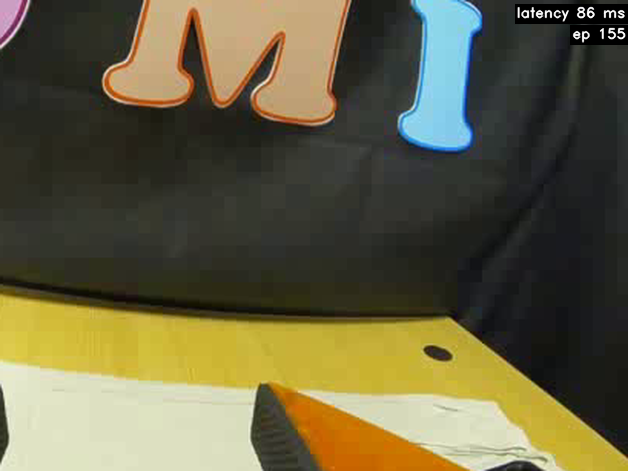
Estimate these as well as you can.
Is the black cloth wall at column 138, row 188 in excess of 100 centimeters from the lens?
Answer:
no
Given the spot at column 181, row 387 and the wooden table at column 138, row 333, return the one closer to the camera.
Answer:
the spot at column 181, row 387
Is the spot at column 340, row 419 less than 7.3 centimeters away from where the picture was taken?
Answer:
no
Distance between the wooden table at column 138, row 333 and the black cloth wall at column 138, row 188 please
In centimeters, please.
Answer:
~21.1 centimeters
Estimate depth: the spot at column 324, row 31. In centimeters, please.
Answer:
~53.9 centimeters
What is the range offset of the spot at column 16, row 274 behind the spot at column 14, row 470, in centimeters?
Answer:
~22.7 centimeters
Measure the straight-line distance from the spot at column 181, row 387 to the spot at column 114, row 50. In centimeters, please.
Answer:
~42.4 centimeters
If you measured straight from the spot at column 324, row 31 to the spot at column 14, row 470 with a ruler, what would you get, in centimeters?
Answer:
~60.2 centimeters
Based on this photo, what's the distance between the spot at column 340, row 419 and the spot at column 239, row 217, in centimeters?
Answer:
~48.9 centimeters
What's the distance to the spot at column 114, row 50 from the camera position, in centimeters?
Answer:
~45.2 centimeters
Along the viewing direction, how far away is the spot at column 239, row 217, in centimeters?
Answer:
~61.0 centimeters
